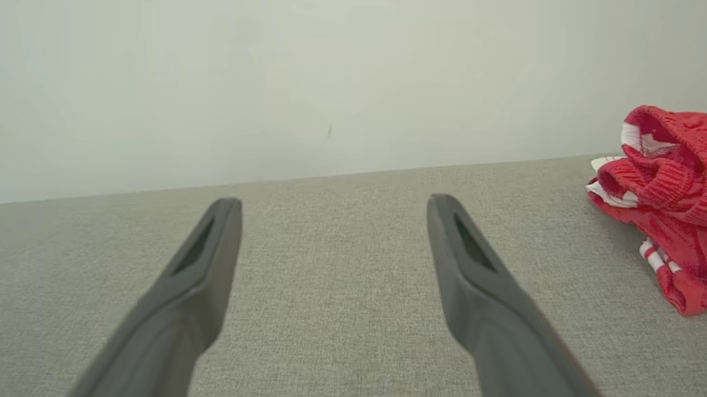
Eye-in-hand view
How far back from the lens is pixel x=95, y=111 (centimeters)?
69.8
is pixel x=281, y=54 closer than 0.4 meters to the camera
No
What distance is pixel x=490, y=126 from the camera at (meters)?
0.626
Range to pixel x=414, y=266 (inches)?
12.9
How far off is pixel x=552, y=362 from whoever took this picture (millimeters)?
69
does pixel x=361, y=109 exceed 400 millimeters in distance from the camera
Yes
